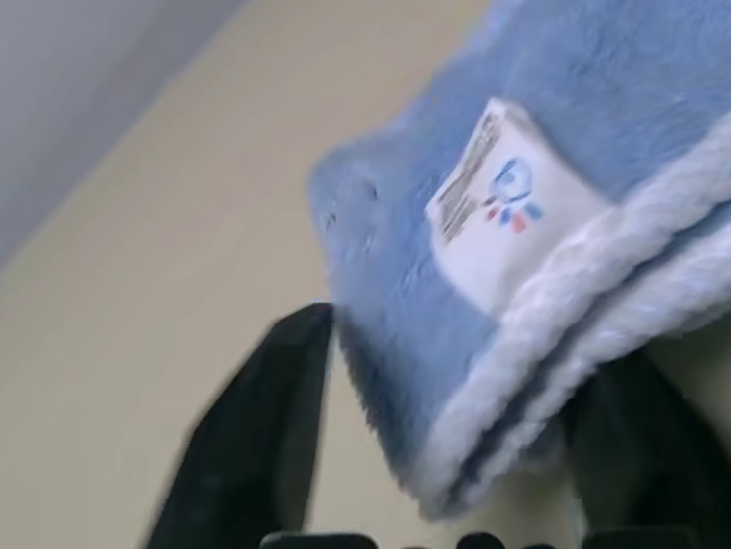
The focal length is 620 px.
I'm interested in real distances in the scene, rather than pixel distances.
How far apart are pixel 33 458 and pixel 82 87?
0.402m

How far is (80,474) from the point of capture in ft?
0.914

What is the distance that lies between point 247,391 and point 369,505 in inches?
3.17

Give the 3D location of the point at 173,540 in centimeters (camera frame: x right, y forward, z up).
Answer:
(-2.2, 7.1, -3.1)

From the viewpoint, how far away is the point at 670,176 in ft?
0.308

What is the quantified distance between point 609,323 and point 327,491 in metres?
0.106

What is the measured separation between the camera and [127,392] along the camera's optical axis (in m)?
0.296

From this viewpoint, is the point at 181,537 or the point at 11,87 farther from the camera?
the point at 11,87

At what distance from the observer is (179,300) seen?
1.055 ft

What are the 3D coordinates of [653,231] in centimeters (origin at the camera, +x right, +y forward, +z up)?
(4.3, 9.1, 0.6)

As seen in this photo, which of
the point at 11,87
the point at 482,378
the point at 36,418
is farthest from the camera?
the point at 11,87

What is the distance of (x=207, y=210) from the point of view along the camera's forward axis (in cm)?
37.2

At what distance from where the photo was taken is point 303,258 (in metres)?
0.261

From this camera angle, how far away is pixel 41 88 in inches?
23.19

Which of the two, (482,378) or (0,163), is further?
(0,163)

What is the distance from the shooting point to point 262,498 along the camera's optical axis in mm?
78

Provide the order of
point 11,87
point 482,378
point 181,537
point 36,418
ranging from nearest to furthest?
point 181,537
point 482,378
point 36,418
point 11,87

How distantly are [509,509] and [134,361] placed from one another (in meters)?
0.234

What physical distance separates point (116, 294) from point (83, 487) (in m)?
0.151

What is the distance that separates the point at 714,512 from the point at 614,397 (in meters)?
0.022

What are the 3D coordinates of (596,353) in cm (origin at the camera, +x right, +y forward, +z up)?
(3.7, 9.7, -1.3)

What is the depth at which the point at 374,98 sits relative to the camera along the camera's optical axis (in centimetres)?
30.7
